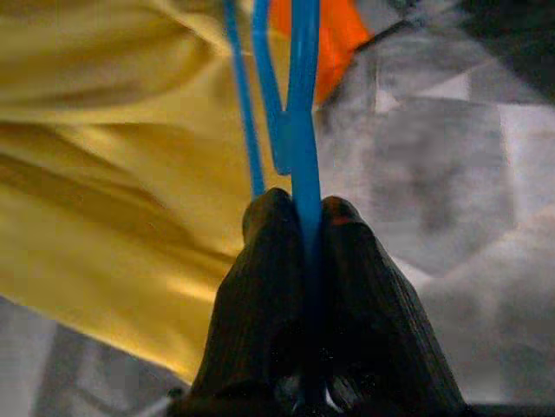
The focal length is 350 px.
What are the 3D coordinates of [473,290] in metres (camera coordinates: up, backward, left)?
(-0.168, -0.663, -0.373)

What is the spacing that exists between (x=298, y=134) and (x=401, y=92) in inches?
39.26

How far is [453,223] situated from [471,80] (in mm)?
397

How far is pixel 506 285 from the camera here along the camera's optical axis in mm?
639

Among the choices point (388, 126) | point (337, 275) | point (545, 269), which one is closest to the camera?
point (337, 275)

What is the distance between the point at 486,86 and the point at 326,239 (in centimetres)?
97.3

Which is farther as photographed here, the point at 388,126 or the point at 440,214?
the point at 388,126

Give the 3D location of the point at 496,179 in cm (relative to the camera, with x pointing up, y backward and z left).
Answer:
(5.0, -74.3, -46.6)

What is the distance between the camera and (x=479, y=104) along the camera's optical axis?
84.3 centimetres

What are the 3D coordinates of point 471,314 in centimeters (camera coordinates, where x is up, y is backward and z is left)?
(-21.0, -64.8, -36.0)

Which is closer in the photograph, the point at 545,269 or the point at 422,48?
the point at 545,269

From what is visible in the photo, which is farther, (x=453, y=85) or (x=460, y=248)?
(x=453, y=85)

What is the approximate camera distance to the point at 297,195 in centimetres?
8.1

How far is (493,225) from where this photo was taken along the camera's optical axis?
701 mm

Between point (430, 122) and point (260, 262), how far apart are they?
933 mm

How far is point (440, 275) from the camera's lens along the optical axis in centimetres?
70.7

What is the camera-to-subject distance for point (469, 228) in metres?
0.722

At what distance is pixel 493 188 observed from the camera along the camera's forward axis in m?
0.737

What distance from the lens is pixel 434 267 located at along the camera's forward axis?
720 mm

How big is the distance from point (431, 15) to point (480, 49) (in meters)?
0.231

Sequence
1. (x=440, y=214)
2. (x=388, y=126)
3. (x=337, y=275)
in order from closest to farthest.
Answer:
(x=337, y=275), (x=440, y=214), (x=388, y=126)

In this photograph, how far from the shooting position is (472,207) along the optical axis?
2.427 ft

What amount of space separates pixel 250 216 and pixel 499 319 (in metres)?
0.706
